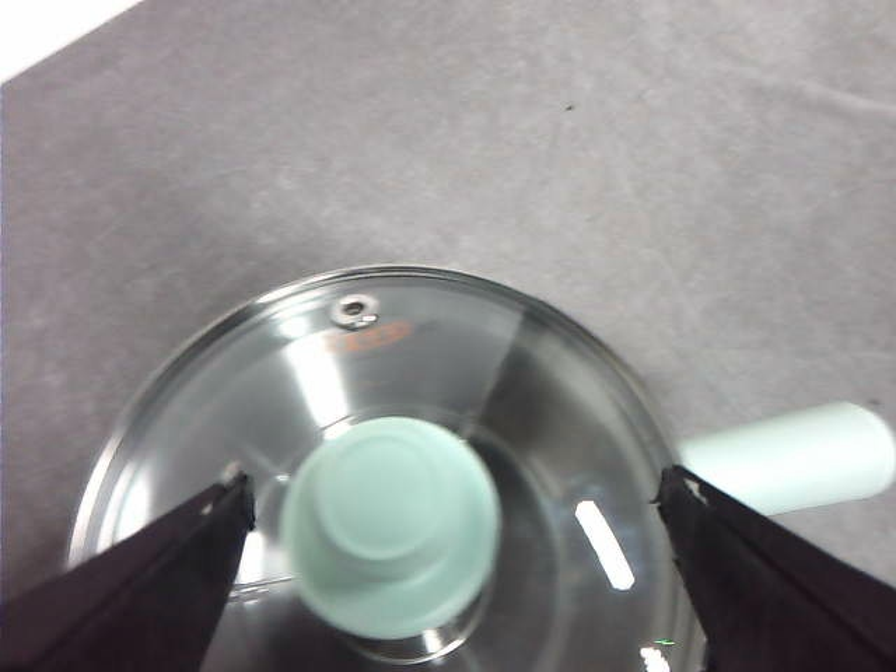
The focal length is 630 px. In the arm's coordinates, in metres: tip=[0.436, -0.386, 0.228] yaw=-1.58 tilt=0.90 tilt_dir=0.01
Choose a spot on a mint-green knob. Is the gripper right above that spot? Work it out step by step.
Mint-green knob: at (389, 518)
Going straight down, the gripper lands at: (465, 511)
Error right in the image ~ -0.015 m
Error up in the image ~ -0.003 m
Image right, in the arm's axes = (cos(yaw), sin(yaw)) = (cos(-1.58), sin(-1.58)) = (-0.009, -1.000)
Image up, in the arm's axes = (-sin(yaw), cos(yaw)) = (1.000, -0.009)
Move = error right * image right + error up * image up = -0.015 * (-0.009, -1.000) + (-0.003) * (1.000, -0.009) = (-0.003, 0.015) m
Target = tip + move = (0.436, -0.386) + (-0.003, 0.015) = (0.433, -0.371) m
Length of the move = sqrt((-0.003)**2 + 0.015**2) = 0.015 m
Lined up (within 0.02 m)? 0.015 < 0.02, so yes
